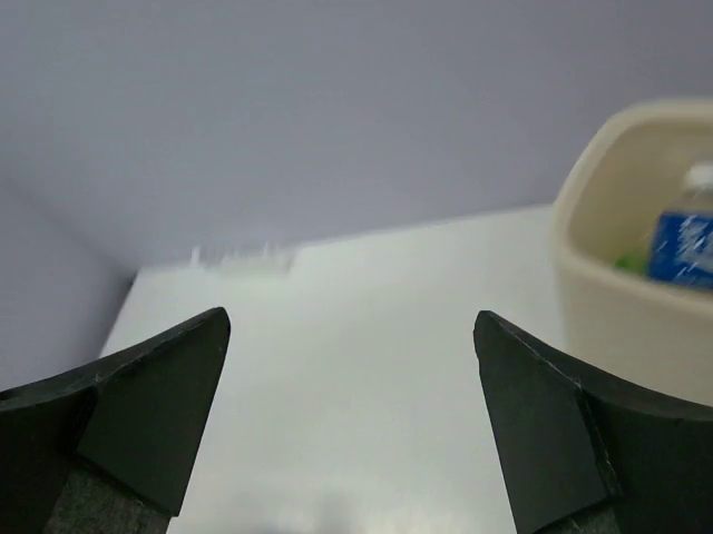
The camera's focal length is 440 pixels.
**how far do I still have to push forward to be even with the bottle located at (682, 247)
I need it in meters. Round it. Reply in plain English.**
Measured along the approach axis, the fingertips are short of the bottle located at (682, 247) by 0.21 m.

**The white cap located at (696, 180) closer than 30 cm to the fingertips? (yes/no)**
no

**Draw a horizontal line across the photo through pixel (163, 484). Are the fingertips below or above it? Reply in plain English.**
In the photo, the fingertips are above pixel (163, 484).

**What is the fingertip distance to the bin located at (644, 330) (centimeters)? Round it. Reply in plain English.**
Measured from the fingertips, the bin located at (644, 330) is 28 cm away.

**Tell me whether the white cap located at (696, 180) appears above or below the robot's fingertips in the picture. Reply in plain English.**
The white cap located at (696, 180) appears above the robot's fingertips in the picture.

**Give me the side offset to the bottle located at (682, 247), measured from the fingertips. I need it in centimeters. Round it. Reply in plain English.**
Measured left/right from the fingertips, the bottle located at (682, 247) sits 32 cm to the right.

